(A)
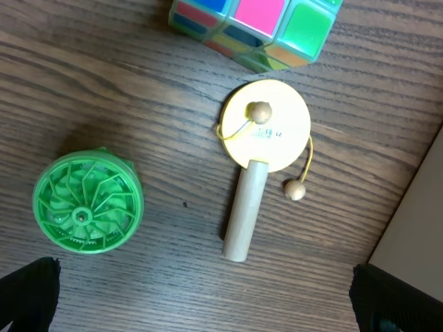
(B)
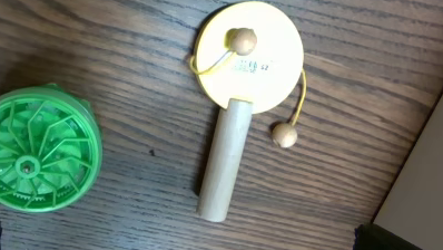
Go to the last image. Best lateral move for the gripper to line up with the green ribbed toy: left.
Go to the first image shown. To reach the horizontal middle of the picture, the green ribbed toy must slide right.
